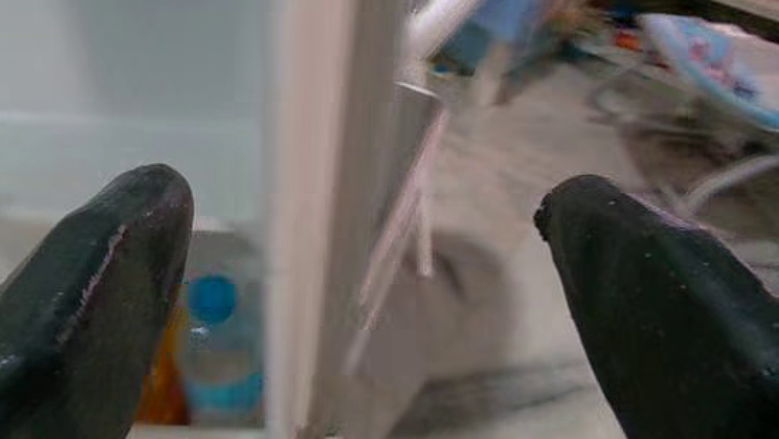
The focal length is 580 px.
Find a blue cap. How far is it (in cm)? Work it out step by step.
Position in the image: (203, 294)
Endpoints: (189, 299), (236, 299)
Size in the image = 236 - 189 = 47 px
Physical size ~ 3.1 cm
Depth = focal length * physical size / size in the image = 580 * 3.1 / 47 = 38.3 cm
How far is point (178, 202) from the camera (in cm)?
9.2
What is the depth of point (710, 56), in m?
1.249
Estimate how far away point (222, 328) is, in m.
0.376
